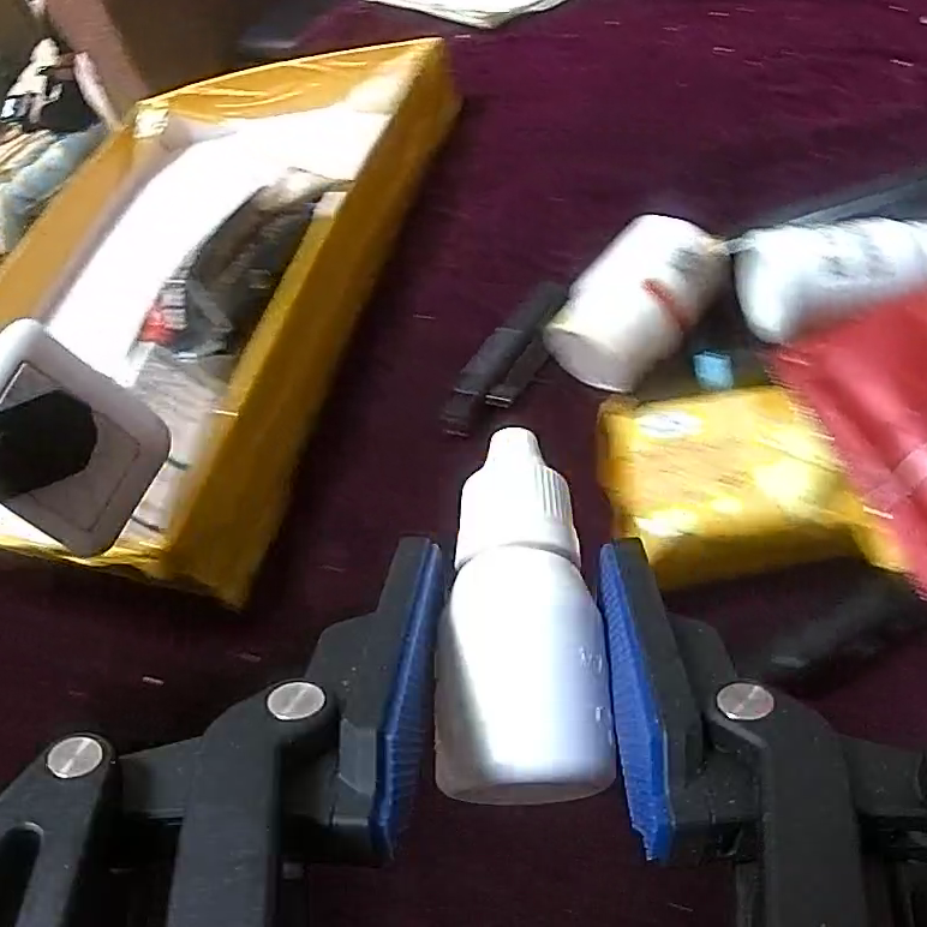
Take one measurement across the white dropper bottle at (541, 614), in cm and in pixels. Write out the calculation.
Real size ≈ 2.4 cm
Edges: (441, 621), (598, 611)
Size in pixels = sqrt((598 - 441)^2 + (621 - 611)^2) = 157 px
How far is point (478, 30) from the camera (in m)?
0.469
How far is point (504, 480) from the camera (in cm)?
12.8
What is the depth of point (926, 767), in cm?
6.7
